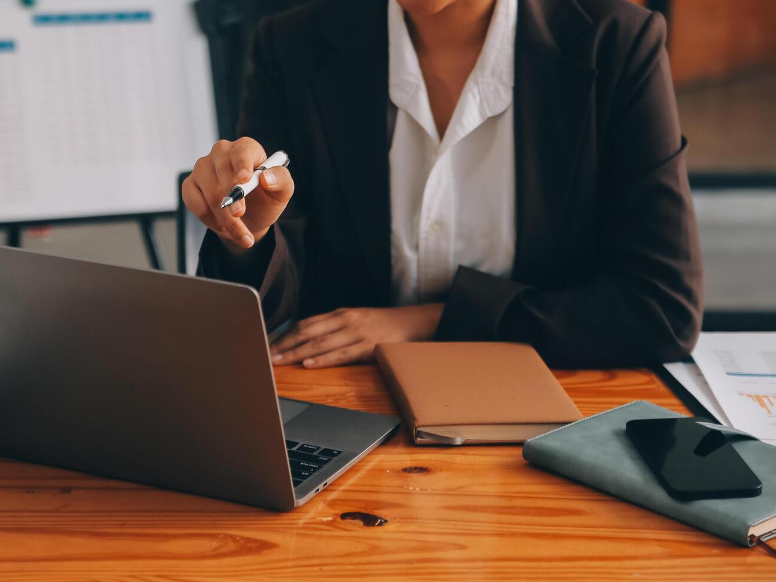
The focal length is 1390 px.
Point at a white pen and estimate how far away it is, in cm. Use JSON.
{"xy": [255, 178], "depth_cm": 125.2}
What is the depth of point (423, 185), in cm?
162.8
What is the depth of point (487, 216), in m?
1.607
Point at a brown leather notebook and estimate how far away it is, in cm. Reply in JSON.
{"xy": [472, 392], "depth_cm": 122.1}
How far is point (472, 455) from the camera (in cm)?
115.9
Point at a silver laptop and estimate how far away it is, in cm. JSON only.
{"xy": [123, 374], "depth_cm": 105.4}
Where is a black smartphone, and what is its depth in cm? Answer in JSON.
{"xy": [692, 459], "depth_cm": 108.4}
